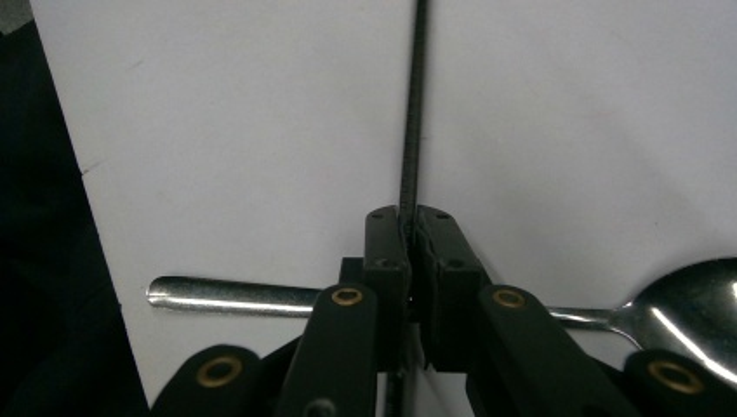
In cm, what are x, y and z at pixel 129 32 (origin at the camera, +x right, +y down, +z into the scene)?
(-9.7, -7.2, 15.2)

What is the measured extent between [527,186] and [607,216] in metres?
0.024

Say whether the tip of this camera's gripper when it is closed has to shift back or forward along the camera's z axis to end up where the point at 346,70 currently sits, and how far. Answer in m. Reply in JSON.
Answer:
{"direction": "forward", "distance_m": 0.024}

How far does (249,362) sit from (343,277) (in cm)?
2.9

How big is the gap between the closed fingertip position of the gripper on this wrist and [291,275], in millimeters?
34

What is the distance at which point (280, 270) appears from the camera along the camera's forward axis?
11.3 cm

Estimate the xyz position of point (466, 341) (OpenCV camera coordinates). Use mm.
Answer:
(19, 26, 74)

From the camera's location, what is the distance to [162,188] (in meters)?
0.127

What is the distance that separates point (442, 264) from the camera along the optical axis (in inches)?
2.86

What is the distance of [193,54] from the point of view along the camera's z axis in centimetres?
14.5

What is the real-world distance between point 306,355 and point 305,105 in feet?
0.321

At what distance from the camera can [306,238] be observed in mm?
116

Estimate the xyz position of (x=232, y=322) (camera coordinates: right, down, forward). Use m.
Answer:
(-0.039, 0.033, 0.109)

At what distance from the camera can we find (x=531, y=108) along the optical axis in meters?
0.124

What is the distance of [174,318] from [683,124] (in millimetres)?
167

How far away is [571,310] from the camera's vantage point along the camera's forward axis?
102 mm

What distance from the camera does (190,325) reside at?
4.32 inches

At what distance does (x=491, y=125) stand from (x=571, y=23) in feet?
0.171

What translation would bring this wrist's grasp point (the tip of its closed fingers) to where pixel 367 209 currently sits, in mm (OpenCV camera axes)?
(-9, -6, 5)

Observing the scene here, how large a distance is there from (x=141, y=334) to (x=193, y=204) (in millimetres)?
42

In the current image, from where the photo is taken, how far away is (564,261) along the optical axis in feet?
0.351

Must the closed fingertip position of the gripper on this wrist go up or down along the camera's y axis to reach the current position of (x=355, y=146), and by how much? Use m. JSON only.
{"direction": "up", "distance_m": 0.027}

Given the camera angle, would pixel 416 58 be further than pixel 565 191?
Yes
